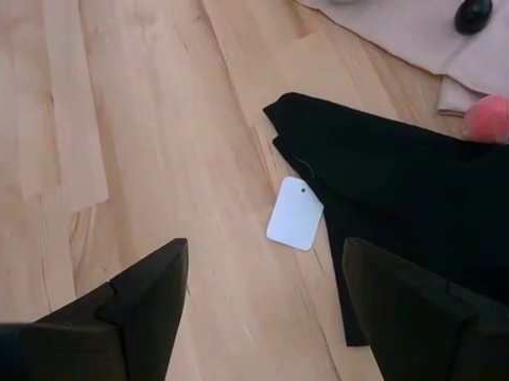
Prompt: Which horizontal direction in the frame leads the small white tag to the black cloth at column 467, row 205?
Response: right

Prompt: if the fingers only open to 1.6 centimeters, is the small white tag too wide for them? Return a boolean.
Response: true

